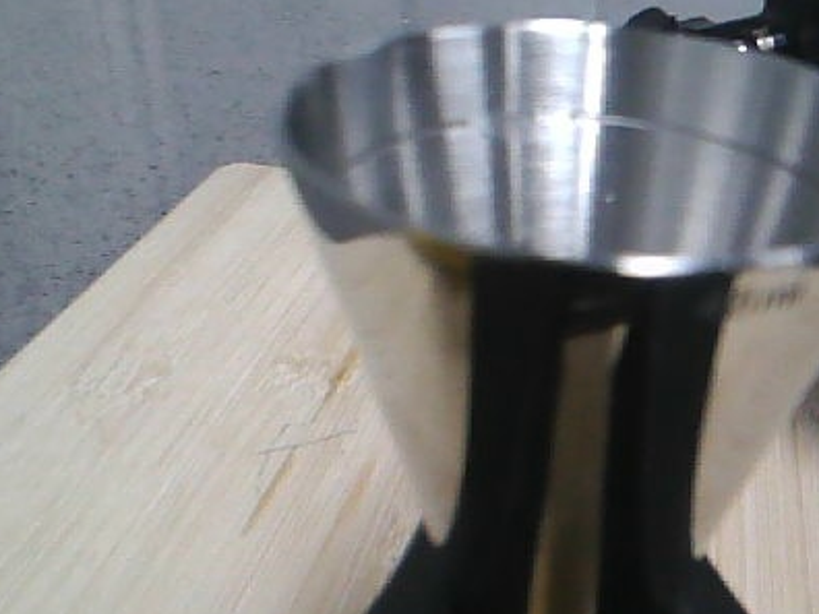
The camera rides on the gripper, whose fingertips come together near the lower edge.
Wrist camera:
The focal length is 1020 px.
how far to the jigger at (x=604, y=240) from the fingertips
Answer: About 4.3 cm
